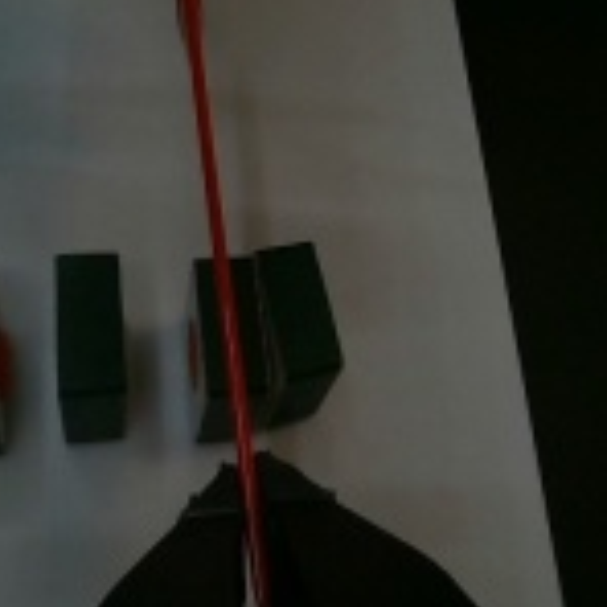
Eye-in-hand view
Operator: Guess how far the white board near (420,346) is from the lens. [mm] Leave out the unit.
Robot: 240
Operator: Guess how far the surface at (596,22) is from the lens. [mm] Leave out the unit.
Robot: 325
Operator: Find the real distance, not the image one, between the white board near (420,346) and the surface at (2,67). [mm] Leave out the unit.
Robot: 178
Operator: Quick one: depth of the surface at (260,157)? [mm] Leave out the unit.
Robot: 253
